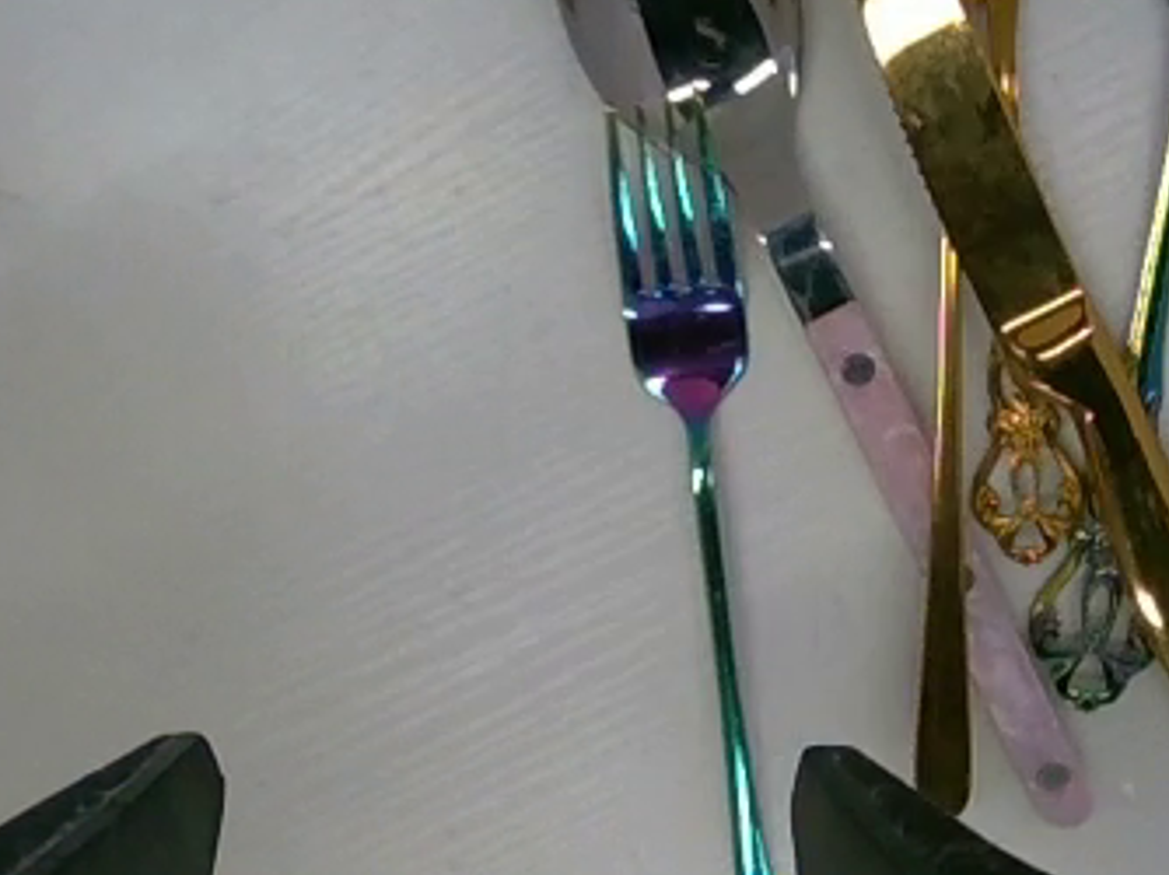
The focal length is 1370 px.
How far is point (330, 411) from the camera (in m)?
0.288
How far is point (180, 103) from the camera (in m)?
0.279
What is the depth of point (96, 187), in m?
0.285
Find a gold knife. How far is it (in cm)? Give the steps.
Pixel: (922, 33)
Edges: (988, 316), (1077, 277)
Size in the image = sqrt((1077 - 988)**2 + (316 - 277)**2) = 97 px
True size ~ 1.8 cm
Distance = focal length * true size / size in the image = 1370 * 1.8 / 97 = 25.4 cm
